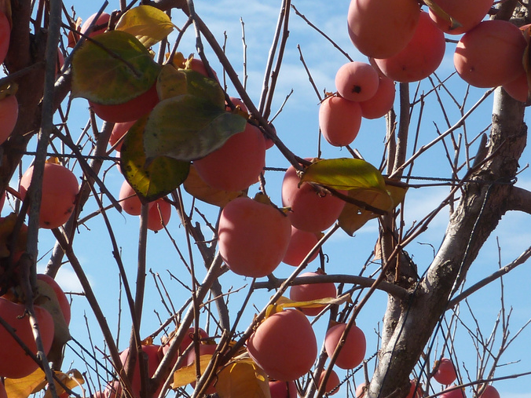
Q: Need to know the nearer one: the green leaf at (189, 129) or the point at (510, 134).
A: The green leaf at (189, 129).
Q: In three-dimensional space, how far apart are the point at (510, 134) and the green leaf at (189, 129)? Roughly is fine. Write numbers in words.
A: Twenty-nine inches.
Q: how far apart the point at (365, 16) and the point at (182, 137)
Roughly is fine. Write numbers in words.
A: Eight inches.
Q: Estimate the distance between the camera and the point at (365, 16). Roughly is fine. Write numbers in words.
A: Thirty-eight inches.
